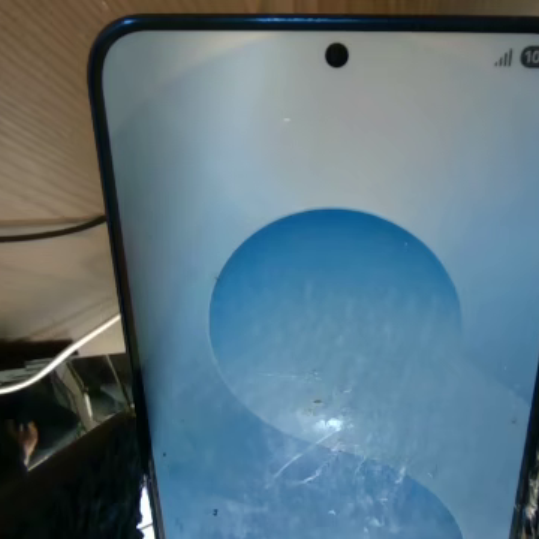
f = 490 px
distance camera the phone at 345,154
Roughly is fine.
about 7 cm
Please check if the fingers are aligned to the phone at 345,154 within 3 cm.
no
